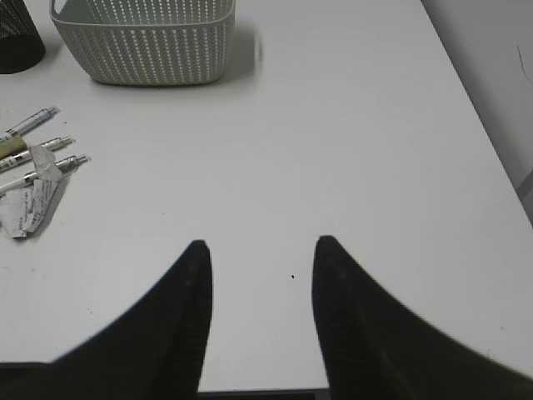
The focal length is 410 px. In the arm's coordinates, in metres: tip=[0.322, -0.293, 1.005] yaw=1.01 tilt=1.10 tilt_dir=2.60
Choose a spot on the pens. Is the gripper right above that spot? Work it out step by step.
Pens: at (21, 157)
Where the gripper would land: below the image
Offset right in the image: about -0.260 m
Offset up in the image: about 0.244 m
Image right, in the arm's axes = (cos(yaw), sin(yaw)) = (cos(1.01), sin(1.01)) = (0.532, 0.847)
Image up, in the arm's axes = (-sin(yaw), cos(yaw)) = (-0.847, 0.532)
Move = offset right * image right + offset up * image up = -0.260 * (0.532, 0.847) + 0.244 * (-0.847, 0.532) = (-0.345, -0.090) m
New position = tip + move = (0.322, -0.293) + (-0.345, -0.090) = (-0.023, -0.383) m
Distance to move = sqrt((-0.345)^2 + (-0.090)^2) = 0.357 m
Lined up (within 0.02 m)? 0.357 >= 0.02, so no
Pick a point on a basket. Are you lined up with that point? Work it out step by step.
Basket: at (146, 42)
Where the gripper would land: below the image
Offset right in the image: about -0.130 m
Offset up in the image: about 0.352 m
Image right, in the arm's axes = (cos(yaw), sin(yaw)) = (cos(1.01), sin(1.01)) = (0.532, 0.847)
Image up, in the arm's axes = (-sin(yaw), cos(yaw)) = (-0.847, 0.532)
Move = offset right * image right + offset up * image up = -0.130 * (0.532, 0.847) + 0.352 * (-0.847, 0.532) = (-0.367, 0.077) m
New position = tip + move = (0.322, -0.293) + (-0.367, 0.077) = (-0.045, -0.216) m
Distance to move = sqrt((-0.367)^2 + 0.077^2) = 0.375 m
Lined up (within 0.02 m)? 0.375 >= 0.02, so no
